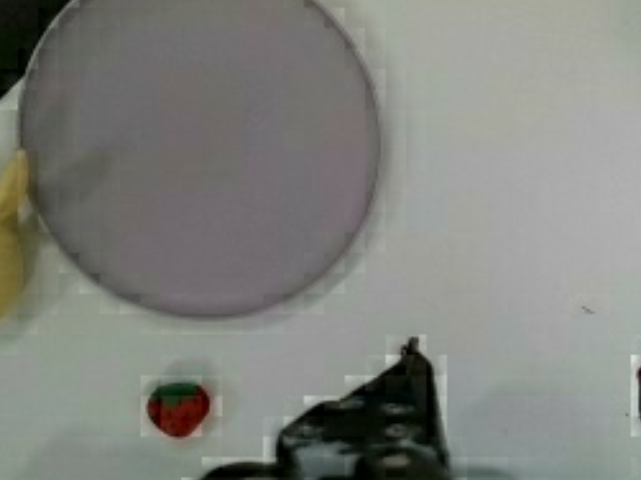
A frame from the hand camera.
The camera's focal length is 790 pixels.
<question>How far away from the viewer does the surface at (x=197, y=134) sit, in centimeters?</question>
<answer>Looking through the camera, the surface at (x=197, y=134) is about 54.5 cm away.</answer>
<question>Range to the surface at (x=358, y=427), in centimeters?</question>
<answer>Seen from the camera, the surface at (x=358, y=427) lies at a depth of 12.3 cm.</answer>
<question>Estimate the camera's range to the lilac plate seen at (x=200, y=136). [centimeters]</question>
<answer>From the viewpoint of this photo, the lilac plate seen at (x=200, y=136) is 54.5 cm away.</answer>
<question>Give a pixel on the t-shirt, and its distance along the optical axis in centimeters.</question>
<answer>I don't see any t-shirt in this image.</answer>
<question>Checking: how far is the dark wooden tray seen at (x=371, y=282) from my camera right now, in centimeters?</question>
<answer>I'd need a view that shows the dark wooden tray, and this one doesn't.</answer>
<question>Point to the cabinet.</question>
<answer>I can't tell, because I don't see any cabinet.</answer>
